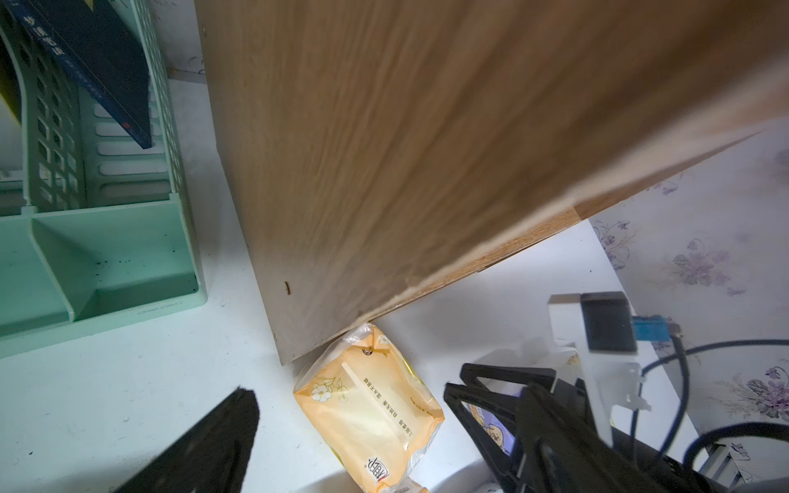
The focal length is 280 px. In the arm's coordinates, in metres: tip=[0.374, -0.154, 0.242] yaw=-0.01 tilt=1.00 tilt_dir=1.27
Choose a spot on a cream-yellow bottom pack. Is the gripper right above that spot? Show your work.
Cream-yellow bottom pack: pixel (374, 411)
Spot straight below the gripper: (304, 395)
Offset right in the picture: about 0.065 m
Offset up in the picture: about -0.013 m
Picture right, in the arm's axes = (cos(yaw), sin(yaw)) = (cos(-0.01), sin(-0.01)) = (1.000, -0.010)
Picture up, in the arm's axes = (-sin(yaw), cos(yaw)) = (0.010, 1.000)
Move = offset right * picture right + offset up * picture up = 0.065 * (1.000, -0.010) + (-0.013) * (0.010, 1.000) = (0.065, -0.014) m
New position = tip + move = (0.374, -0.154) + (0.065, -0.014) = (0.439, -0.168) m
Length of the move = sqrt(0.065^2 + (-0.014)^2) = 0.066 m
Lined up (within 0.02 m)? 0.066 >= 0.02, so no
